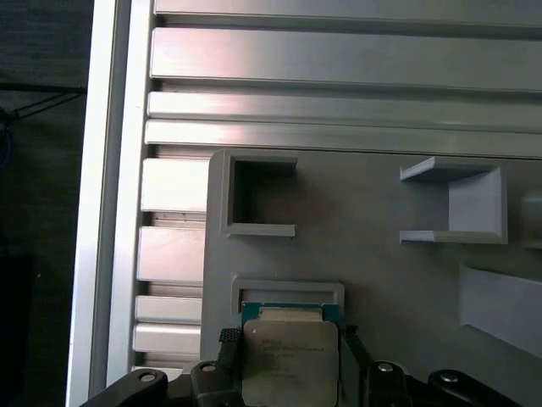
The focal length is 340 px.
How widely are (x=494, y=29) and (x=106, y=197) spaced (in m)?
0.253

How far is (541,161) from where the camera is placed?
189mm

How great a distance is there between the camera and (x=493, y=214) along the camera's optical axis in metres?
0.150

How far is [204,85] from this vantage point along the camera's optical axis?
202 mm

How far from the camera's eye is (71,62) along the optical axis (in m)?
1.107

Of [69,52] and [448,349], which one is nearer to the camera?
[448,349]

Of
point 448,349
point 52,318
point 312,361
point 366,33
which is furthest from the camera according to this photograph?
point 52,318

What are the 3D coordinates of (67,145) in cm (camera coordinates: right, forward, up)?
(-65.7, 108.3, 20.0)

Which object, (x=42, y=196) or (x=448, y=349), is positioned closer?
(x=448, y=349)

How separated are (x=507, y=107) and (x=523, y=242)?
0.080 m

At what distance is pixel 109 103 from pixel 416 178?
18.1 cm

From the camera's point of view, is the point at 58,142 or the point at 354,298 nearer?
the point at 354,298

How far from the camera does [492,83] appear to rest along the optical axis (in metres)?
0.197

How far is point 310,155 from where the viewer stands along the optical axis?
0.190 m

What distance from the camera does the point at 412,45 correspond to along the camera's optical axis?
0.199 m

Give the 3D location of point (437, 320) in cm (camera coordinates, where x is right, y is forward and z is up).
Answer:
(9.2, 18.3, -6.2)

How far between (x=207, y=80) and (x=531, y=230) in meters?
0.201

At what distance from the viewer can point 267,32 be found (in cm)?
20.1

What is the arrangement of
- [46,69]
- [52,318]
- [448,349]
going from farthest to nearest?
1. [46,69]
2. [52,318]
3. [448,349]

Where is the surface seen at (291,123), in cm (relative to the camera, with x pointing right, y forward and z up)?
(1.3, 19.8, 4.9)

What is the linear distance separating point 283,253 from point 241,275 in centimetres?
2.6

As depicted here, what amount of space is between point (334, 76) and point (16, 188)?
122.1 cm

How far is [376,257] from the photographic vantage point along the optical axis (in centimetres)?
18.5
